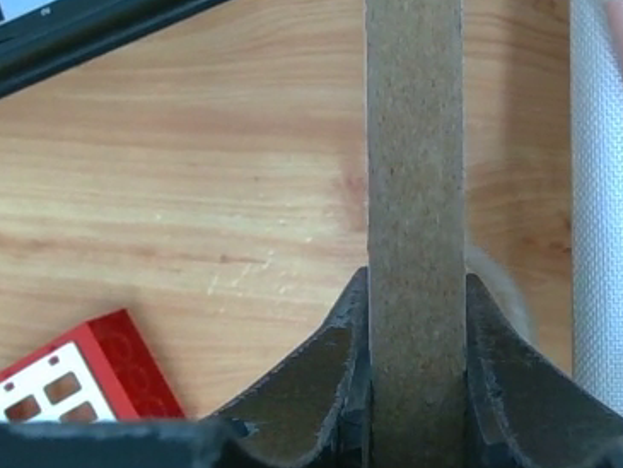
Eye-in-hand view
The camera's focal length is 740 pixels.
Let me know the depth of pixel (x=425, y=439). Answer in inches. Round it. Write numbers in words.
four inches
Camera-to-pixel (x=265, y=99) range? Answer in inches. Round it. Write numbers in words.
thirteen inches
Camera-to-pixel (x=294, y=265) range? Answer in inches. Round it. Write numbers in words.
thirteen inches
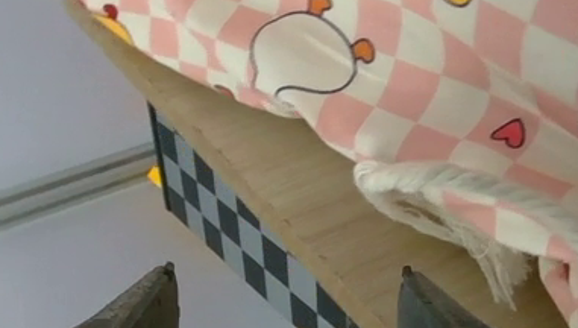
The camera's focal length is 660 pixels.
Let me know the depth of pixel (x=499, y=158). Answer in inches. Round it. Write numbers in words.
seven inches
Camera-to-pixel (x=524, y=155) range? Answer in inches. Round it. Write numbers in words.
seven inches
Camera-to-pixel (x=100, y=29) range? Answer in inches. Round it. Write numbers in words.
thirteen inches
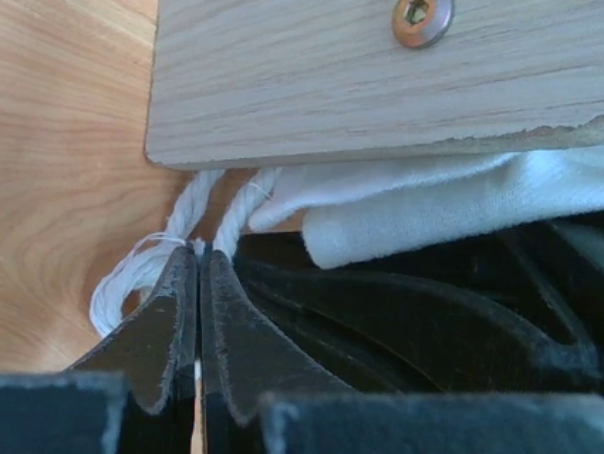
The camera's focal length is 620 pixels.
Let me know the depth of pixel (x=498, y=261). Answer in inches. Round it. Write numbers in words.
five inches
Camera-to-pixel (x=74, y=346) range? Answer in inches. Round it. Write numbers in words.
seven inches
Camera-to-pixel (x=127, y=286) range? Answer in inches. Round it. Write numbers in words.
seven inches
